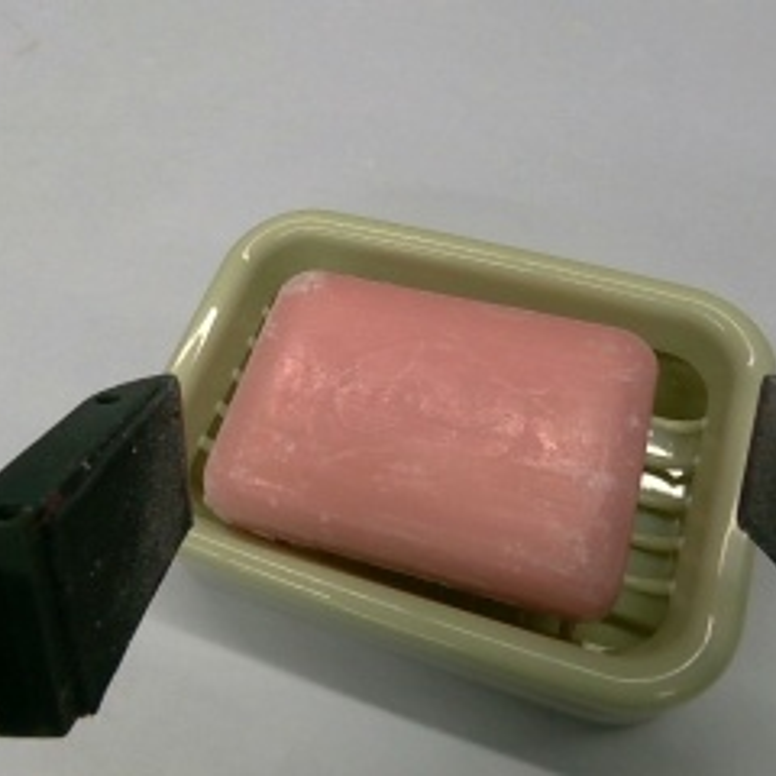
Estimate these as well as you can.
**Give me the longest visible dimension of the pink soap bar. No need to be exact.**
approximately 0.07 m

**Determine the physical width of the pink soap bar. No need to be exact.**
approximately 0.05 m

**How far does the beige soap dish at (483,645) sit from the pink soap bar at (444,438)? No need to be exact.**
approximately 0.04 m

